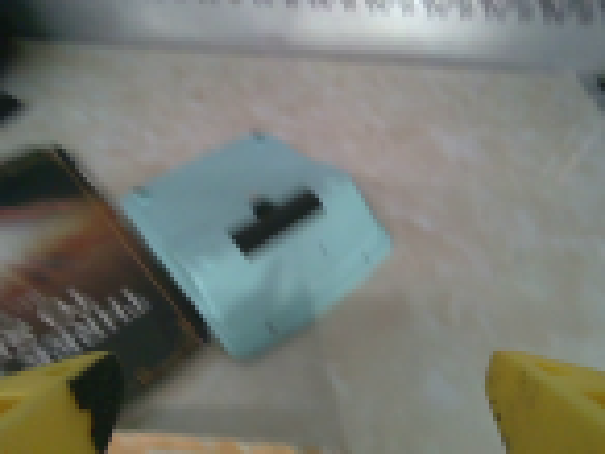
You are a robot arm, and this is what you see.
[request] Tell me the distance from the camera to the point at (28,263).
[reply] 21 centimetres
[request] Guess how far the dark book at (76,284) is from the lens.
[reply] 20 centimetres
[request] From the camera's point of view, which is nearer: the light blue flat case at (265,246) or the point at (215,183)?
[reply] the light blue flat case at (265,246)
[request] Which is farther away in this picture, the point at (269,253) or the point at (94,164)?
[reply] the point at (94,164)
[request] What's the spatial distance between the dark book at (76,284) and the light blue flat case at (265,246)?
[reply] 11 centimetres
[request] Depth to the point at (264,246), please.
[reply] 20 centimetres
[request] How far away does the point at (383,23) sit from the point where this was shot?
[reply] 39 centimetres
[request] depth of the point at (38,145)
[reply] 29 centimetres
